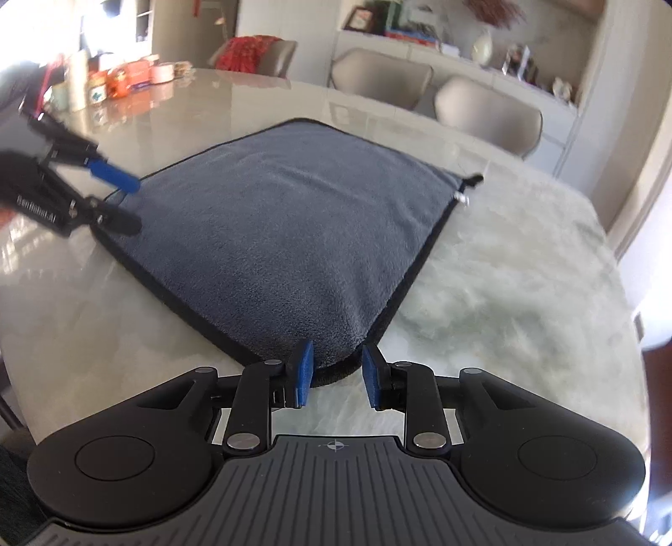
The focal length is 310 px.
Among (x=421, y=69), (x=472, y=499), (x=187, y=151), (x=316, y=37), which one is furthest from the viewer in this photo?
(x=316, y=37)

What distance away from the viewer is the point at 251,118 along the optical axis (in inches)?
18.89

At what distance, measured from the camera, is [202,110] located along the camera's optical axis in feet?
1.630

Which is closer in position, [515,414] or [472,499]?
[472,499]

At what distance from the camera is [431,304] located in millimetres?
223

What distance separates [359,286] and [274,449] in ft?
0.539

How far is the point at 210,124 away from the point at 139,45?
10.395ft

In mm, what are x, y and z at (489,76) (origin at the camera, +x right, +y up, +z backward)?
(679, 898, -1073)

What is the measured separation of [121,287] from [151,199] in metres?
0.109

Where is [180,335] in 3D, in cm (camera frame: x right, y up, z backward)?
(-9.3, -3.5, -17.0)

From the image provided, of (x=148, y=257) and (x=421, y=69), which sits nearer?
(x=148, y=257)

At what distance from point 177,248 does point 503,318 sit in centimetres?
25.7

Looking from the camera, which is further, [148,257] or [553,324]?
[553,324]

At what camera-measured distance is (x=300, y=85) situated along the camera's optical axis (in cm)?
75.4

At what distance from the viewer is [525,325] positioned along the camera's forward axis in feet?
0.729

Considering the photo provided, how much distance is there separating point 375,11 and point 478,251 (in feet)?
5.583

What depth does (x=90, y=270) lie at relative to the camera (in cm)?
18.9

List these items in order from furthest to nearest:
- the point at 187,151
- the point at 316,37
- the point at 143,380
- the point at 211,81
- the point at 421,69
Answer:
the point at 316,37, the point at 421,69, the point at 211,81, the point at 187,151, the point at 143,380

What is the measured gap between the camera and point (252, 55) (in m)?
1.161

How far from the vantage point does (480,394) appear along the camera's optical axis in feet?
0.243

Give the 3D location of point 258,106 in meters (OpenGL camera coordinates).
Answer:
(-0.156, 0.339, -0.544)

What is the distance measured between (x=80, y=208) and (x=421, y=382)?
232mm

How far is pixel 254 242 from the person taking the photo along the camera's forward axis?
0.230m
